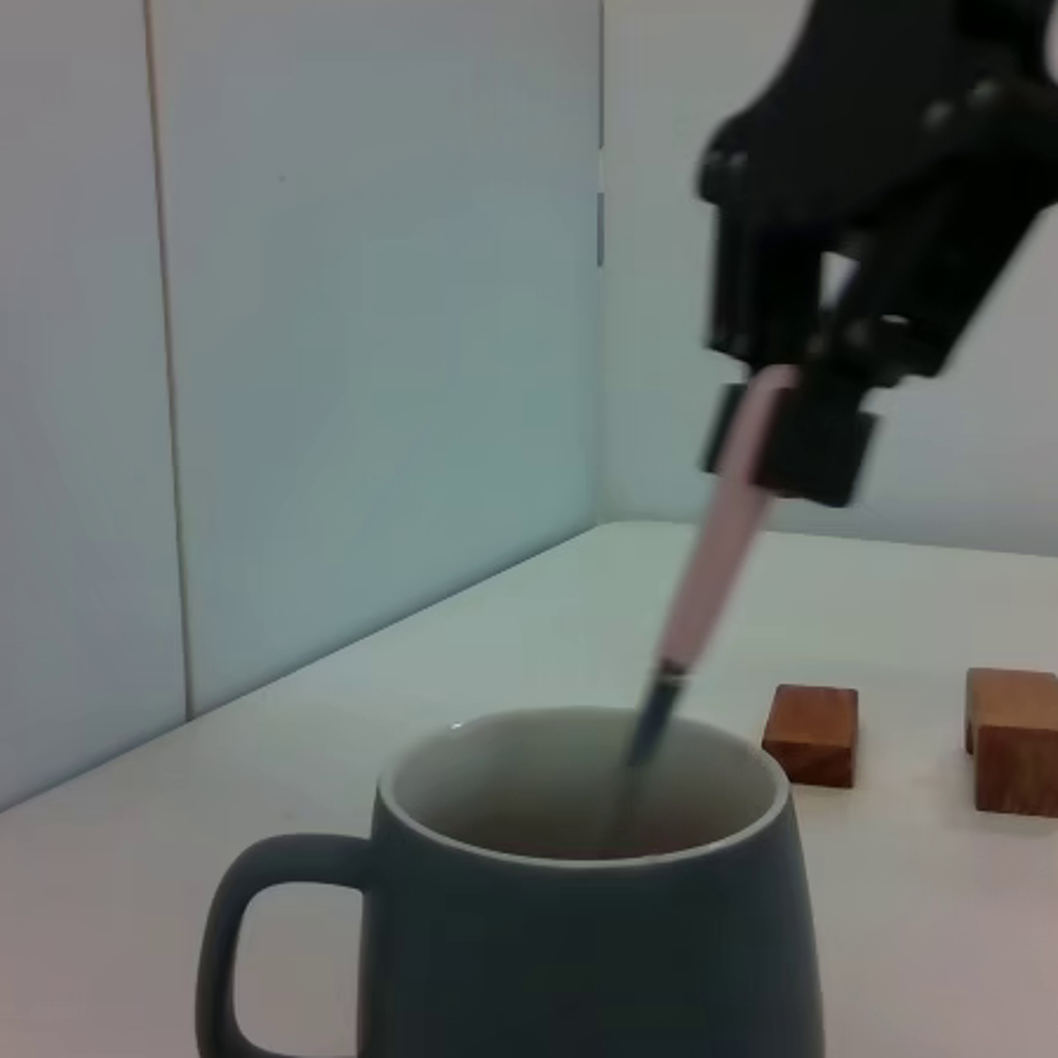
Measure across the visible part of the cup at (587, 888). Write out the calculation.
Physical size: about 11.3 cm
Edge pixels: (219, 888), (805, 888)
Apparent size = 805 - 219 = 586 px
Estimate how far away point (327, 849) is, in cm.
28.0
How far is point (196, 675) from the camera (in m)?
0.566
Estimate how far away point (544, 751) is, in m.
0.306
